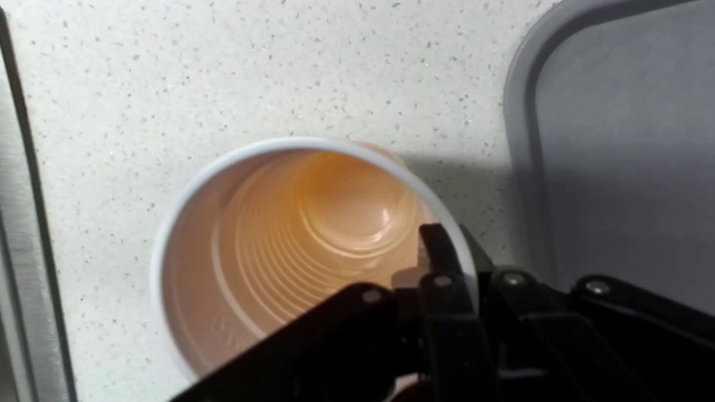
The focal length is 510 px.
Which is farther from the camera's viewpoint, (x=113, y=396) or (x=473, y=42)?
(x=113, y=396)

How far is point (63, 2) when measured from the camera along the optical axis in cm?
29.8

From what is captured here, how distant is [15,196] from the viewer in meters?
0.337

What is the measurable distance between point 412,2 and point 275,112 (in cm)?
10.2

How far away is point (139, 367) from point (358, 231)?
0.227 metres

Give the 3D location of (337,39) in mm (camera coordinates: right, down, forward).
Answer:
(-12, -93, 295)

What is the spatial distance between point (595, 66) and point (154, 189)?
0.277 metres

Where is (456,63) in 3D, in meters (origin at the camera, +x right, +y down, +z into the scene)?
(0.057, -0.079, 0.295)

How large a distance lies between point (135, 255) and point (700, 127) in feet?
1.186

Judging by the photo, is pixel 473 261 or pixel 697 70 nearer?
pixel 473 261

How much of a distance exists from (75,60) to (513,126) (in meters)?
0.262

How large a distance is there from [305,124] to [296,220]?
91 millimetres

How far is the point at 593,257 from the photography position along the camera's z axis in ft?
1.063

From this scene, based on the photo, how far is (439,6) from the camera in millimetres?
287

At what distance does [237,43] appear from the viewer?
0.299m

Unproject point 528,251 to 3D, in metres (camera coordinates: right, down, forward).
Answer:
(0.107, 0.032, 0.319)

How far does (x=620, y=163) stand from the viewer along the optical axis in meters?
0.305

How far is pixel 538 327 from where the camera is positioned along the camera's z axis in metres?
0.099

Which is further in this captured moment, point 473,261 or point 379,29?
point 379,29

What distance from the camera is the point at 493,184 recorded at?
31.6cm

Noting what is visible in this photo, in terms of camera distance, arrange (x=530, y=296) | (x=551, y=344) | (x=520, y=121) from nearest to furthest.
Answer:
1. (x=551, y=344)
2. (x=530, y=296)
3. (x=520, y=121)

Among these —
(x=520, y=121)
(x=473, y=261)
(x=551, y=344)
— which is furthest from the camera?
(x=520, y=121)

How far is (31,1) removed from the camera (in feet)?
0.982
